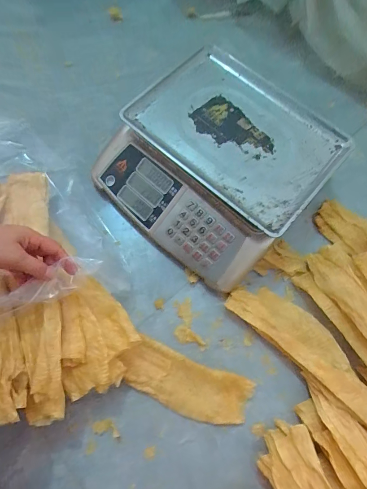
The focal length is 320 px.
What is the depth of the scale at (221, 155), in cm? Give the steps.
Endpoints: (136, 97), (292, 223)
Actual span ≈ 36.5 cm
Apparent span = √((292 − 136)² + (223 − 97)²) = 201 px
Distance from the camera = focal length × actual span ÷ apparent span = 320 × 36.5 ÷ 201 = 58.1 cm
